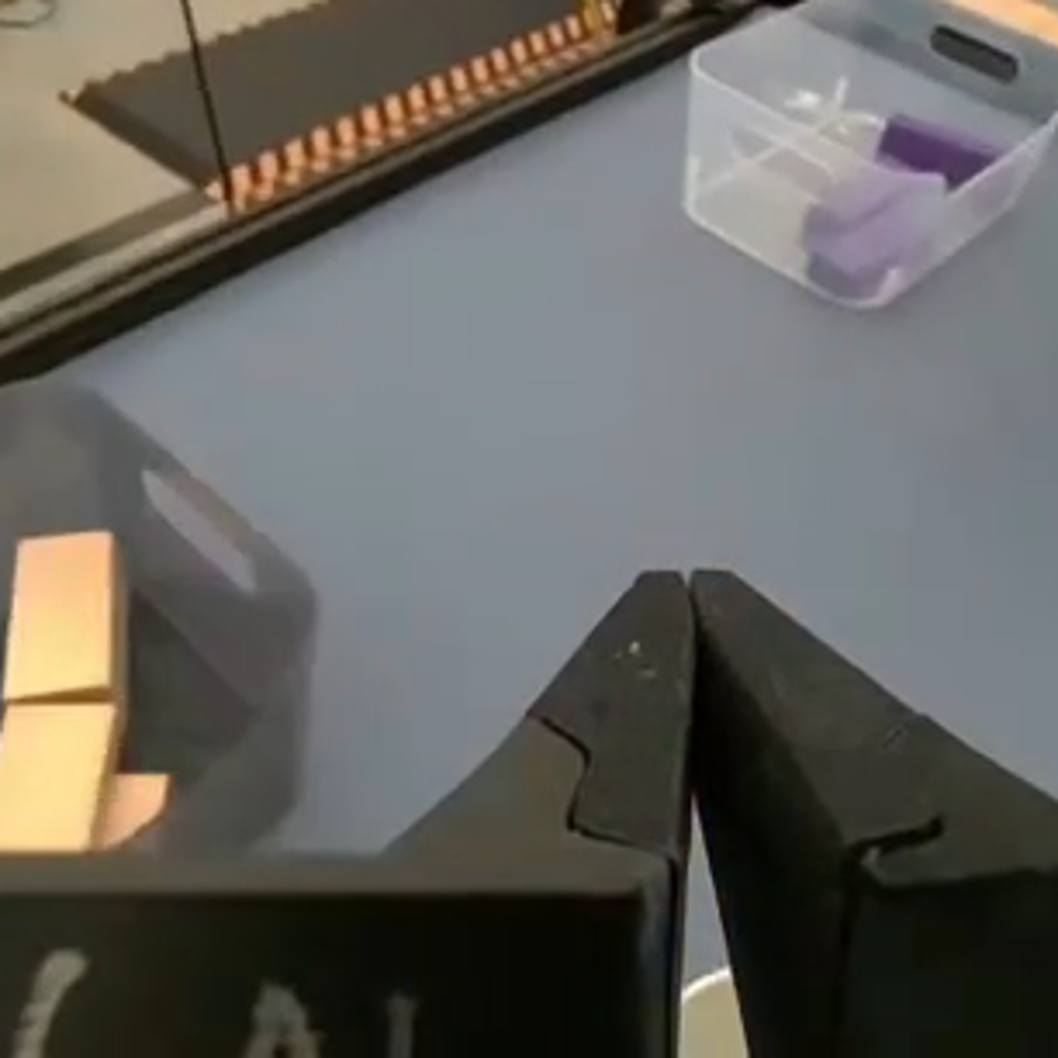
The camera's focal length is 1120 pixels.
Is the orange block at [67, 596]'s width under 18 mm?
nope
